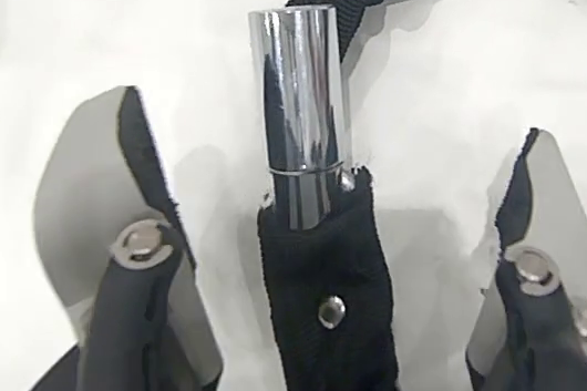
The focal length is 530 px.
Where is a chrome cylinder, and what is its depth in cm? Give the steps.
Position in the image: (296, 41)
Endpoints: (291, 7), (315, 225)
Apparent size = √((315 − 291)² + (225 − 7)²) = 219 px
Physical size ≈ 4.5 cm
Depth = focal length × physical size ÷ apparent size = 530 × 4.5 ÷ 219 = 10.9 cm
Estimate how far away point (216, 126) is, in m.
0.153
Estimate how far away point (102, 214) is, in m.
0.088
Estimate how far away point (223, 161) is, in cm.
15.0
